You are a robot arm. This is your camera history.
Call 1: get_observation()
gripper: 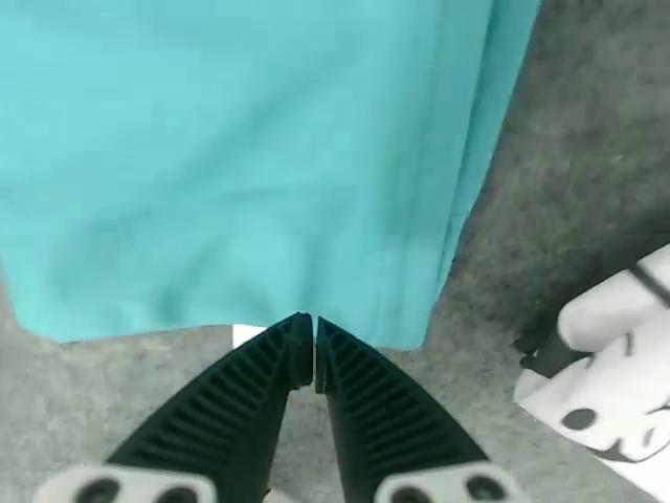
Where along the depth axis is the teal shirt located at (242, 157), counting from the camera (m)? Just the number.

0.168

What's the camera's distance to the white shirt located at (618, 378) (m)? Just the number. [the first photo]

0.151

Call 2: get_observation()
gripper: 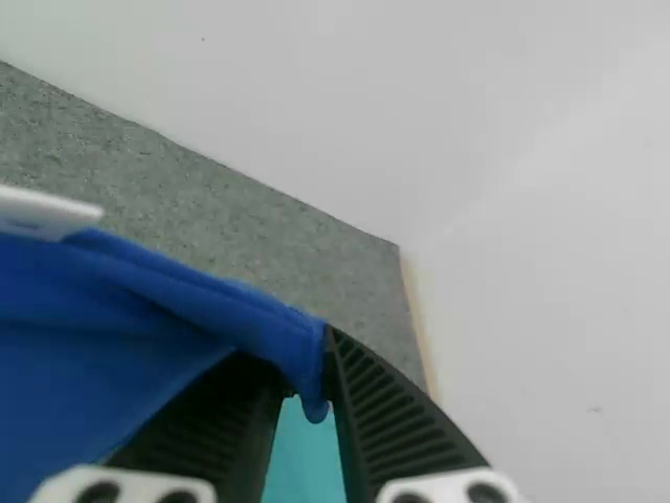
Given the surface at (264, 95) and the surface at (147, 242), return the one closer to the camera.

surface at (147, 242)

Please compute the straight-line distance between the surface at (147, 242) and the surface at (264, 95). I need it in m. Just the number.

0.208

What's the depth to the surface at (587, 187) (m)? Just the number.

0.536

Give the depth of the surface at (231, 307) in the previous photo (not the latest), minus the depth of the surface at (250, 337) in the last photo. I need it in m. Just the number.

0.083

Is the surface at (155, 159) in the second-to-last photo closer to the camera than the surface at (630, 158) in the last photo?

yes

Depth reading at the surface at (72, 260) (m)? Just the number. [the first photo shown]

0.194

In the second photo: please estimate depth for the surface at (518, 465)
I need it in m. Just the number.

0.513

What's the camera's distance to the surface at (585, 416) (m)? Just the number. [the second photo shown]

0.473

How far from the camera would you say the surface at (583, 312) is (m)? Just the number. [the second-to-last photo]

0.163

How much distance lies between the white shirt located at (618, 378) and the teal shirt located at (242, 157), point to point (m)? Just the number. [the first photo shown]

0.145

